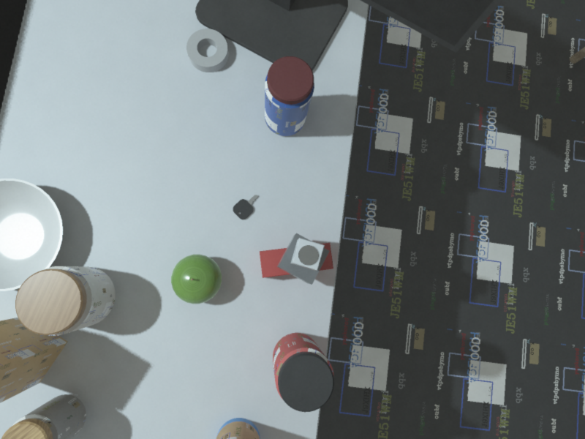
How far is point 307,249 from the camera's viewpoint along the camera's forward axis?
1.694 ft

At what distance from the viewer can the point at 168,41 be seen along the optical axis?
672 millimetres

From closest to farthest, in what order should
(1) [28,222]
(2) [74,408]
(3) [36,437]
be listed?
(3) [36,437], (2) [74,408], (1) [28,222]

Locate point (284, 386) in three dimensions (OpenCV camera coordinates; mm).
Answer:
(-9, 194, 475)

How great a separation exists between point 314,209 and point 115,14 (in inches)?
17.98

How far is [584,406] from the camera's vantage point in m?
1.28

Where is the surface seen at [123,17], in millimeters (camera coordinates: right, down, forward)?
(-277, -331, 671)

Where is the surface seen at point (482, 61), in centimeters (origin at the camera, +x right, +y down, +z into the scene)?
(65.4, -54.4, 140.3)

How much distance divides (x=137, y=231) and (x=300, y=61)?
13.79 inches

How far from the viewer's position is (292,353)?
0.50 metres

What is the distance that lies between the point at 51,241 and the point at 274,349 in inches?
14.60

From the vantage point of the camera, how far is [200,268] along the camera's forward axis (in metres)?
0.57

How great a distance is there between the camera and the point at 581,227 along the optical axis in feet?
4.45

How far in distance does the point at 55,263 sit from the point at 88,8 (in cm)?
41.6

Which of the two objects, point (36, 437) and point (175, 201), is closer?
point (36, 437)

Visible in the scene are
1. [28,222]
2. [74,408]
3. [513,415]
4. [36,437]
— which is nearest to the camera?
[36,437]

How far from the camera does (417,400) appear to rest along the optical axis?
124.8 centimetres

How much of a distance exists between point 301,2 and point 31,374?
2.271 ft

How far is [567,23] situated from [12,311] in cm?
182.1

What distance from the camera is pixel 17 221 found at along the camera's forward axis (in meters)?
0.62

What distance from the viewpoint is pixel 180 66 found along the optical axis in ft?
2.19

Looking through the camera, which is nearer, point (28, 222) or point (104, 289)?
point (104, 289)

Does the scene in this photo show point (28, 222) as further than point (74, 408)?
Yes
